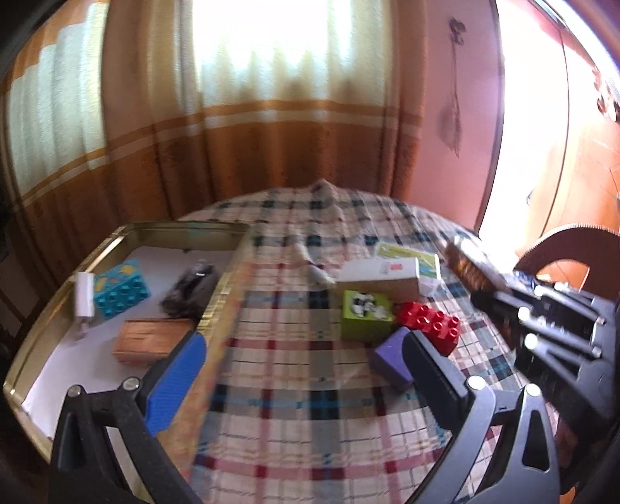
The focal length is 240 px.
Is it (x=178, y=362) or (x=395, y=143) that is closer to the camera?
(x=178, y=362)

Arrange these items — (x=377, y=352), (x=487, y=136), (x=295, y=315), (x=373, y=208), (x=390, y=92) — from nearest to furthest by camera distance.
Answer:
(x=377, y=352), (x=295, y=315), (x=373, y=208), (x=390, y=92), (x=487, y=136)

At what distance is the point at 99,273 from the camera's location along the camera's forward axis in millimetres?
213

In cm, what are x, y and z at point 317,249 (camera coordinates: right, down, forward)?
(1.8, -2.1, 30.4)

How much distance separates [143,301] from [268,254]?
16.2 cm

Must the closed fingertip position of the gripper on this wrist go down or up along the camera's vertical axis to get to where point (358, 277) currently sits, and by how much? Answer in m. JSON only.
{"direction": "up", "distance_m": 0.024}

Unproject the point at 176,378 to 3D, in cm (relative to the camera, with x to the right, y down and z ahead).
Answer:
(-5.0, 4.4, 7.6)

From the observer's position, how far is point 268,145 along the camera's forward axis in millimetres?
586

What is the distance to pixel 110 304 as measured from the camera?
0.599ft

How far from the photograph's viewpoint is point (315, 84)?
0.49 m

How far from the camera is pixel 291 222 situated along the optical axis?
35.8 centimetres

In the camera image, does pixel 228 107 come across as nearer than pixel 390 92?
No

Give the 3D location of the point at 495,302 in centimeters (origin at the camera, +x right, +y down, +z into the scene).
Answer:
(12.7, 2.5, 11.7)

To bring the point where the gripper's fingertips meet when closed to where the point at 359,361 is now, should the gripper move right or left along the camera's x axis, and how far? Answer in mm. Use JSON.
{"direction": "right", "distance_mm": 46}

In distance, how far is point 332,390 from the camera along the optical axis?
15.8cm

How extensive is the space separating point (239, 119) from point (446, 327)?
2.194ft

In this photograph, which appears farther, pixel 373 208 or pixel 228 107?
pixel 228 107

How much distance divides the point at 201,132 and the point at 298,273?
551 millimetres

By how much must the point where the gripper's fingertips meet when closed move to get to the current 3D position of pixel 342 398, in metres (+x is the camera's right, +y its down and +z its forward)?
(0.029, 0.063, 0.022)

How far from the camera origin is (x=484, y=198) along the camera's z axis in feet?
2.72

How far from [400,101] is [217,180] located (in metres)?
0.57

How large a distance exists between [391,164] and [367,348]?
581 mm

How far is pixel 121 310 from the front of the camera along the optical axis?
19.2 cm

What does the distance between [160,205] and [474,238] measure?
2.698 ft

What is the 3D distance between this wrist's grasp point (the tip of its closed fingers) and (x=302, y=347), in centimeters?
6.9

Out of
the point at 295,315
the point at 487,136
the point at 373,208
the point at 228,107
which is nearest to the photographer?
the point at 295,315

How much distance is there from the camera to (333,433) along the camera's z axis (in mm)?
130
